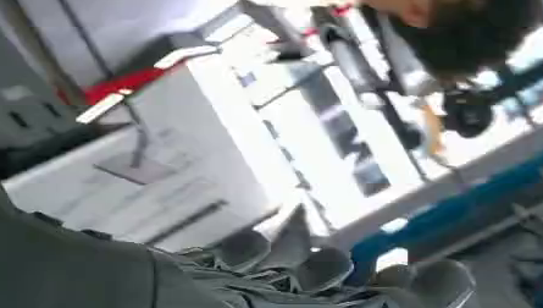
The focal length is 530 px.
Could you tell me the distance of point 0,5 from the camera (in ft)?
4.939

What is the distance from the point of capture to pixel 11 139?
1.112 m

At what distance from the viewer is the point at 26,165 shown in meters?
1.074

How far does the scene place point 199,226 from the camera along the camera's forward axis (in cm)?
586.1

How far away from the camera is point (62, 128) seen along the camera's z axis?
3.990 feet

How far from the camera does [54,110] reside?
1.231 meters

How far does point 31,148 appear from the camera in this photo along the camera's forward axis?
44.52 inches

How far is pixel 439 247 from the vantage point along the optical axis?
414.7 cm

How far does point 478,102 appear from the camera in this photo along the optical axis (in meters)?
1.995
